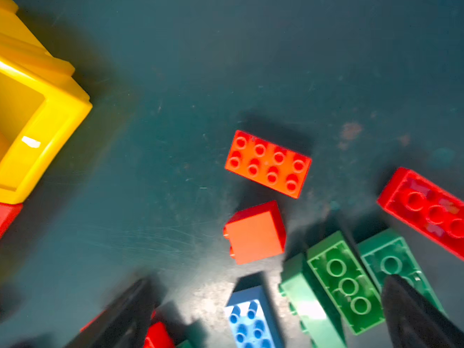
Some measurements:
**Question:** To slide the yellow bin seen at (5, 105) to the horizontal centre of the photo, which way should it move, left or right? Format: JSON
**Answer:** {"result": "right"}

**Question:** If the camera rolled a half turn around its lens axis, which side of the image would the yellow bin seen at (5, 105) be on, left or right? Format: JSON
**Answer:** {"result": "right"}

